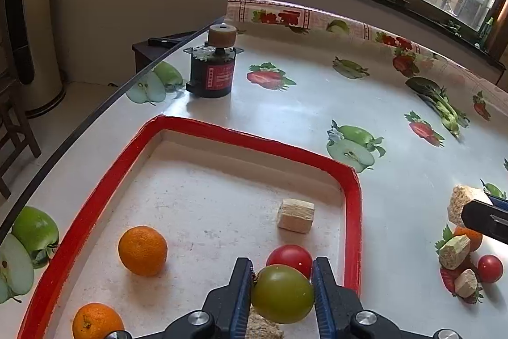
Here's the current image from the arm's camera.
If the camera had to face away from the red-rimmed tray near 87,213, which way would it rotate, left or right?
Answer: Right.
In the camera view, does sliding the green tomato near 283,295 away from the red tomato near 489,267 mean moving it left or right?
Answer: Left.
If a curtain were drawn across the photo starting from the left edge, would the red tomato near 489,267 be hidden before the centre is?
Answer: No.
Would the red-rimmed tray near 87,213 have to move leftward in the picture to reach its centre?
Answer: No.
